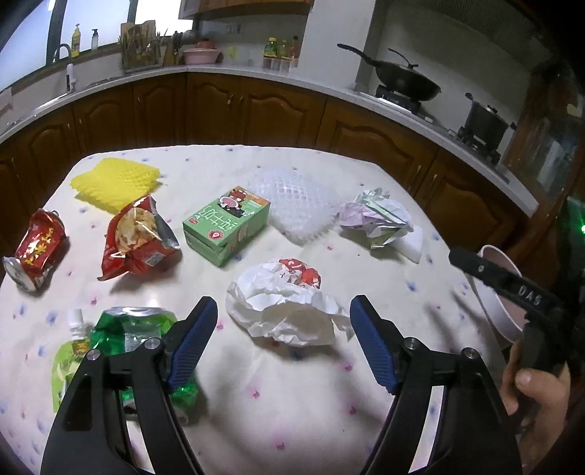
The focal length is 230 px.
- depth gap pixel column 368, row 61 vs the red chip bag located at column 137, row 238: 520 mm
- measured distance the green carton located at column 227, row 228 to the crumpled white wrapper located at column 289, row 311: 109 mm
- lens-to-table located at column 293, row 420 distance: 124 mm
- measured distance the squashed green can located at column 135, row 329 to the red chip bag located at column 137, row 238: 77 mm
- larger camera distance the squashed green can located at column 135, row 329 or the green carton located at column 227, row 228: the green carton
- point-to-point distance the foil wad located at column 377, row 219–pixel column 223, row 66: 1290 mm
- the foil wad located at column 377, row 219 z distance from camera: 231 mm
